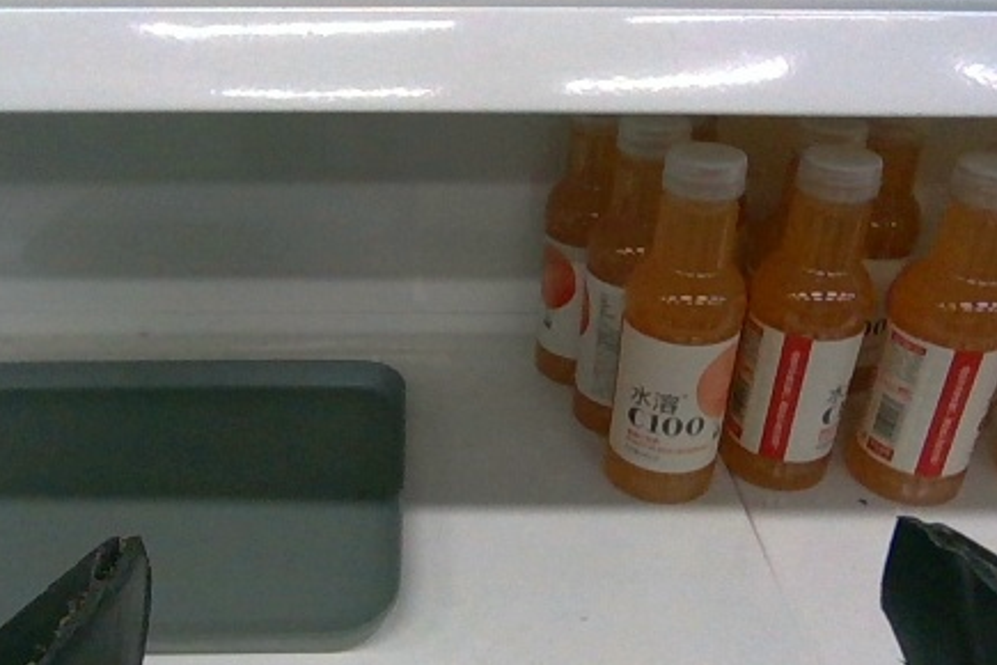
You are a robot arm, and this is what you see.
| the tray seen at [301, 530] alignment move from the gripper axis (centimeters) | 8.3 to the left, 25.5 down |
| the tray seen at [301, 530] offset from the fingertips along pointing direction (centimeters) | 29.7 |
